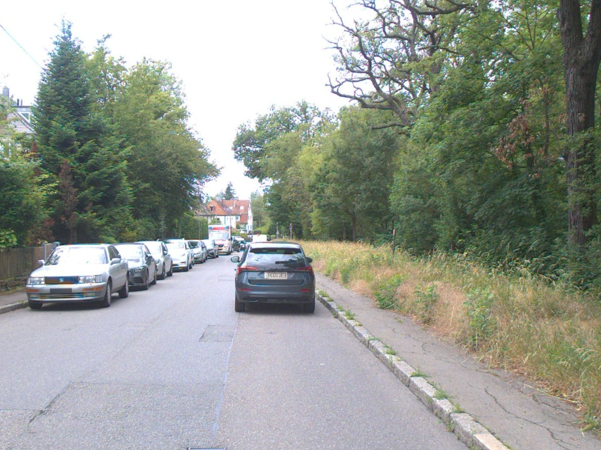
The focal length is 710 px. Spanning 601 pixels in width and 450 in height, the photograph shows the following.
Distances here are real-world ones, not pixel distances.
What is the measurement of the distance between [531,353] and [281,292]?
6762mm

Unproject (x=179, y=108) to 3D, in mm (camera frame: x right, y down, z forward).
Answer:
(-9650, -8897, 56618)

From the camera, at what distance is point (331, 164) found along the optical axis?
4311 cm

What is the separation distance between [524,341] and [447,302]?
3.61 meters

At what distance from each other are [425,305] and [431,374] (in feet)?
18.3

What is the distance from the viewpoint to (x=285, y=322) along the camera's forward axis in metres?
13.4

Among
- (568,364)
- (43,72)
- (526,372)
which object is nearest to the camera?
(568,364)

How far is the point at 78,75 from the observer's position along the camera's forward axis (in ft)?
101

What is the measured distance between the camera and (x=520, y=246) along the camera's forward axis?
76.5ft

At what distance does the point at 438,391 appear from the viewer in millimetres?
6866

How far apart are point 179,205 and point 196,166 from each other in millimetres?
6283

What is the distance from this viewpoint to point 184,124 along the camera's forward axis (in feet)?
180

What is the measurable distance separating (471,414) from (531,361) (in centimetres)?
214

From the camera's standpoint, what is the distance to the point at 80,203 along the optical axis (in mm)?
29575

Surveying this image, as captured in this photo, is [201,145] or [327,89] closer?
[327,89]

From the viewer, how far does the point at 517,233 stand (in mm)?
22107

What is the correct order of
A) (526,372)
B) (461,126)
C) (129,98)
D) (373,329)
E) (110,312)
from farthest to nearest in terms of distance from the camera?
(129,98), (461,126), (110,312), (373,329), (526,372)

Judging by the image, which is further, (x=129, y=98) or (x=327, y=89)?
(x=129, y=98)

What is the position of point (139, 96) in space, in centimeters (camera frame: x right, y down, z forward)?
(-969, -739, 4256)

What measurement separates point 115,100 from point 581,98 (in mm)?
30368

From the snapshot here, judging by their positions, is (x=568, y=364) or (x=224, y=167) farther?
(x=224, y=167)

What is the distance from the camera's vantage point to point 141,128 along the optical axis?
43285 millimetres

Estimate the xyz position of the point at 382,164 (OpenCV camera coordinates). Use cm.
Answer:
(475, -334, 4175)
